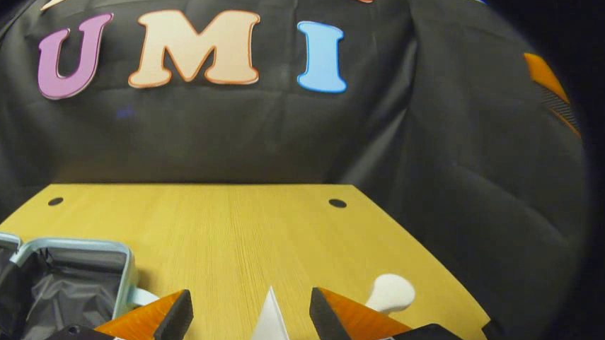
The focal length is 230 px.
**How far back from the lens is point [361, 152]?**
Approx. 0.810 meters

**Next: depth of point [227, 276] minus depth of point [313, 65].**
Approx. -0.321 meters

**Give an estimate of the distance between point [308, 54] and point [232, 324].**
Approx. 0.740 meters

